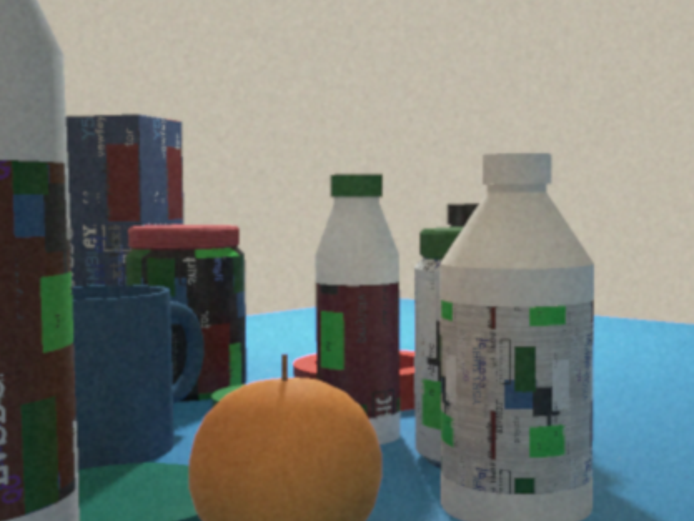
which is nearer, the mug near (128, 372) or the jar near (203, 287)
mug
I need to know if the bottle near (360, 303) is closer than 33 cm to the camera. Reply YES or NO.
NO
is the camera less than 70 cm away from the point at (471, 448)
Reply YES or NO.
YES
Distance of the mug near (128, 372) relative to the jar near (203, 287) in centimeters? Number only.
15.4
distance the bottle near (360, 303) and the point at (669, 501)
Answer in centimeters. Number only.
19.0
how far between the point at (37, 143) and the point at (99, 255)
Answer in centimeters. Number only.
47.3
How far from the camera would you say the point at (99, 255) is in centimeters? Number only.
76.0
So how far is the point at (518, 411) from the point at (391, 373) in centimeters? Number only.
15.2
